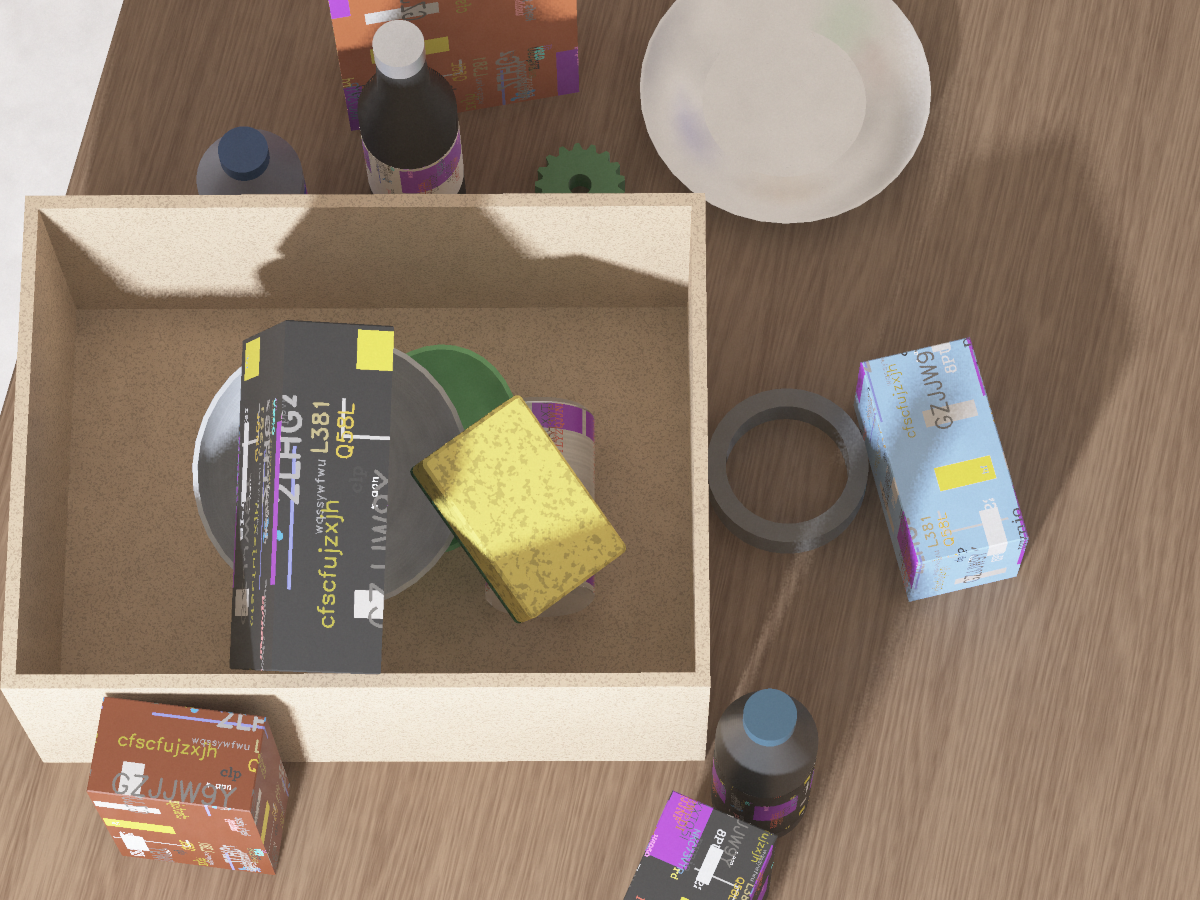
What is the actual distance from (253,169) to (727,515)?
0.356 metres

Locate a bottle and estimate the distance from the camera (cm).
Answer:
[764,760], 219.4 cm

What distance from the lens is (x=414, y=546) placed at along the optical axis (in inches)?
92.05

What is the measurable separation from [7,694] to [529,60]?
1.745 ft

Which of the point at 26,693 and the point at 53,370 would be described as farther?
the point at 53,370

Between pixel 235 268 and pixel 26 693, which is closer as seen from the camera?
pixel 26 693

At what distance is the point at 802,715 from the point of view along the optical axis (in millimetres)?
2211

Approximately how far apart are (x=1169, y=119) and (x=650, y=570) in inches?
17.65

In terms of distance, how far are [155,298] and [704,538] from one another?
42.2 centimetres

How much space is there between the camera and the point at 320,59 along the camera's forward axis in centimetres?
250.3

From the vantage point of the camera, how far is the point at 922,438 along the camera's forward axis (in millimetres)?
2333

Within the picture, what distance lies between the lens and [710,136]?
8.133ft

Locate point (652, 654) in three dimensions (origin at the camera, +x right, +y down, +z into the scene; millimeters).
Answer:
(32, 125, 2371)

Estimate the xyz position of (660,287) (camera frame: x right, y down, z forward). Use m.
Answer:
(0.037, -0.101, 2.411)

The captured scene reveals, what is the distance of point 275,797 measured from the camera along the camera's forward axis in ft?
7.494

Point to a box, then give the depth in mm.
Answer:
(189, 785), 2182 mm

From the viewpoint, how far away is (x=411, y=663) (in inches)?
93.32

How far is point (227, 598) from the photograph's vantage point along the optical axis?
7.823 feet

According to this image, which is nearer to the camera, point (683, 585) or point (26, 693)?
point (26, 693)
